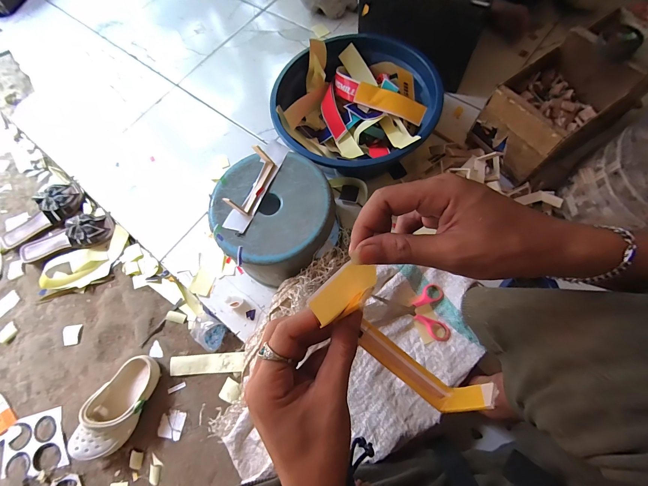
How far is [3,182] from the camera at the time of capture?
89.5 centimetres

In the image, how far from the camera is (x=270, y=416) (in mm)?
188

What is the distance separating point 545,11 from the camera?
0.747 metres

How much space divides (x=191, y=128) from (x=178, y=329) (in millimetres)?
538

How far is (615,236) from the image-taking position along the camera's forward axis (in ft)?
0.603

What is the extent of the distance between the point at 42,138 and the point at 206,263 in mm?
691

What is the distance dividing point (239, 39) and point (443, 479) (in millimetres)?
1156

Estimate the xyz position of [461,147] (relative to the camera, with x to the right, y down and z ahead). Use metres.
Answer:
(0.330, -0.231, 0.685)

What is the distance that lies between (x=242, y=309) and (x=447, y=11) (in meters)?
0.755

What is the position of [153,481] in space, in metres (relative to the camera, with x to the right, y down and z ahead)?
(-0.397, 0.554, 0.660)

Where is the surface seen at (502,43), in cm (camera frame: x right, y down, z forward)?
(46.4, -52.0, 74.0)

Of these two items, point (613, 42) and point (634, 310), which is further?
point (613, 42)

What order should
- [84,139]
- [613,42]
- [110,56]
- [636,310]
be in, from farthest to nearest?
[110,56], [84,139], [613,42], [636,310]

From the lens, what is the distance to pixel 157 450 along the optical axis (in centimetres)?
67.0

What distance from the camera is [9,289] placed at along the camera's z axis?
802mm

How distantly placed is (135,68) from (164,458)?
3.561 feet

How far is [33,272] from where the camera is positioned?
78.8 centimetres

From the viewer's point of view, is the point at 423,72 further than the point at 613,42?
Yes

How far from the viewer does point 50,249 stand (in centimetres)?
80.0

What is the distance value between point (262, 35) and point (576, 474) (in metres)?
1.147

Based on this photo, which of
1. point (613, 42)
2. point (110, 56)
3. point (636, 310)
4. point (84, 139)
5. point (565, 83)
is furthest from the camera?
point (110, 56)

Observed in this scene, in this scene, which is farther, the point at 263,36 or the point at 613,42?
the point at 263,36

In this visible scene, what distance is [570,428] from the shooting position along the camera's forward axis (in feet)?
0.807
